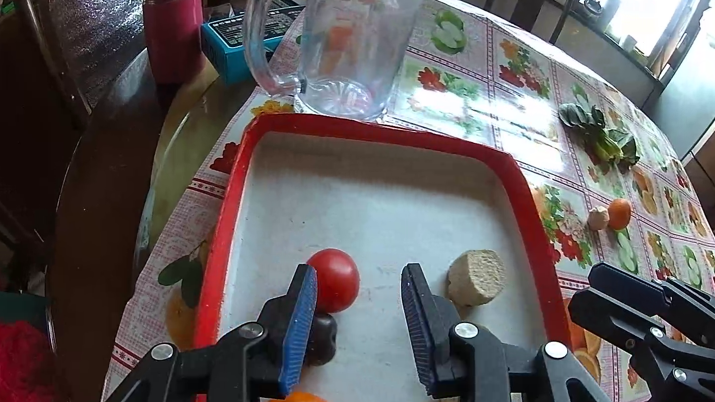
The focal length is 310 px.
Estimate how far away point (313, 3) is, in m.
0.17
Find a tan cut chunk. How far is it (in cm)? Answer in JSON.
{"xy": [476, 276], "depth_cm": 16.0}
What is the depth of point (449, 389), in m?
0.07
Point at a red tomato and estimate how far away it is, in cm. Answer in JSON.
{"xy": [338, 276], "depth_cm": 14.6}
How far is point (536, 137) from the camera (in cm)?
31.1
